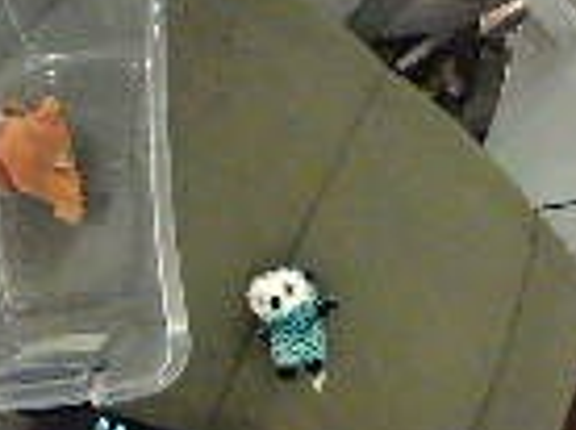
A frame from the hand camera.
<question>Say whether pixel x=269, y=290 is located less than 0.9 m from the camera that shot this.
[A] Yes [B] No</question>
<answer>[A] Yes</answer>
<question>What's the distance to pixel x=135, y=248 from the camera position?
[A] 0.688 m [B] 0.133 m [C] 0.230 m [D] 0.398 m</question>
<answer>[D] 0.398 m</answer>
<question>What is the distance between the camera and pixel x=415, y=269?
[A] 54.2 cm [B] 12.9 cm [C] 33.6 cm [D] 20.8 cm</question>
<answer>[A] 54.2 cm</answer>
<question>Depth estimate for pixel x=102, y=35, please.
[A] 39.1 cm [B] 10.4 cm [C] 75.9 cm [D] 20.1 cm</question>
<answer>[A] 39.1 cm</answer>
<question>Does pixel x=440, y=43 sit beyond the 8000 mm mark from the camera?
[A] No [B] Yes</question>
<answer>[A] No</answer>
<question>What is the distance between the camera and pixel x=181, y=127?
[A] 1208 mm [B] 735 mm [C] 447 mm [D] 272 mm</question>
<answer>[C] 447 mm</answer>
